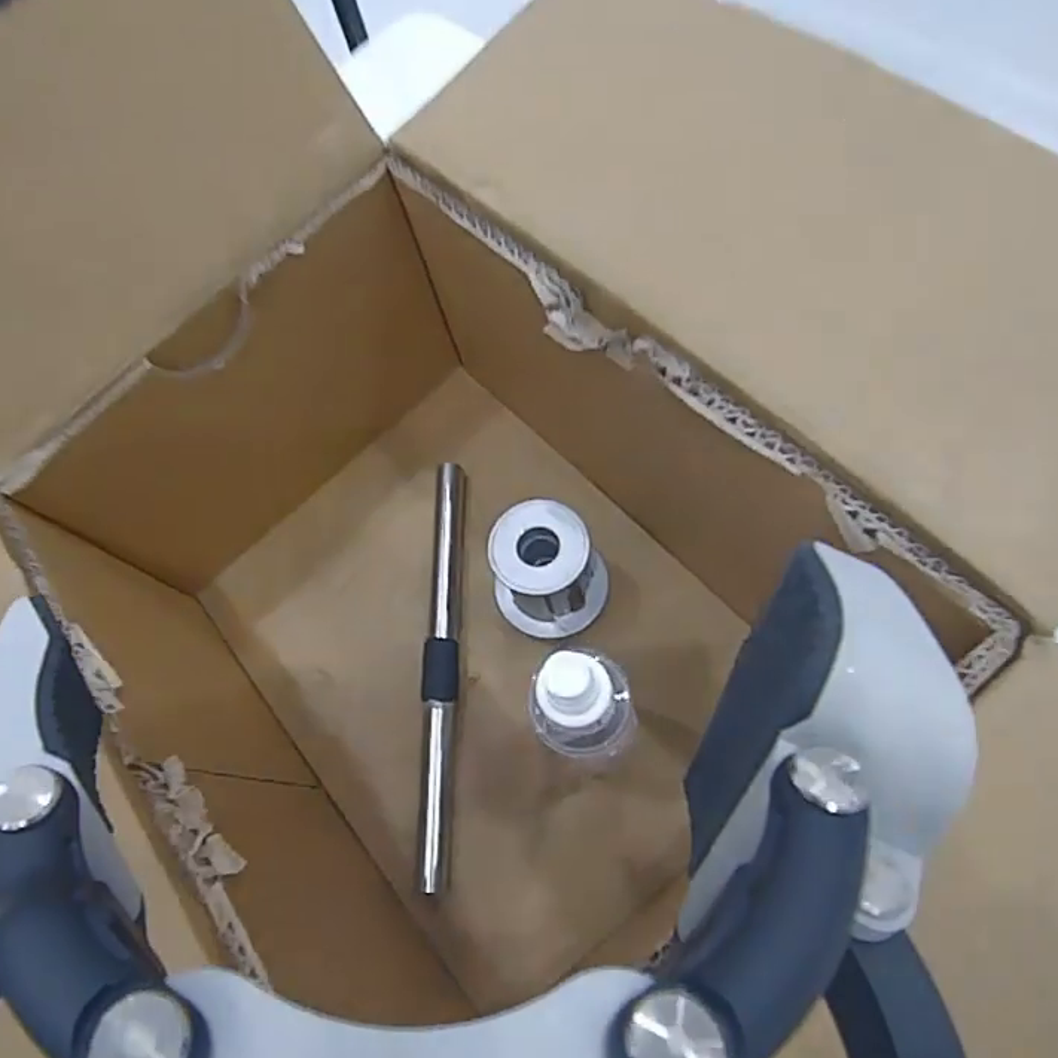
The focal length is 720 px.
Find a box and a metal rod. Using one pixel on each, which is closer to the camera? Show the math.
Box: at (679, 270), depth ≈ 24.6 cm
Metal rod: at (441, 652), depth ≈ 36.5 cm
Comparison: 24.6 < 36.5
Closer: box
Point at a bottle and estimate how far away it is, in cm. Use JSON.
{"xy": [579, 706], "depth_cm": 29.3}
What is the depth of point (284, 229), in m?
0.313
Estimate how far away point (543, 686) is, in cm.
29.8
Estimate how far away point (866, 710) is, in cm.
7.9
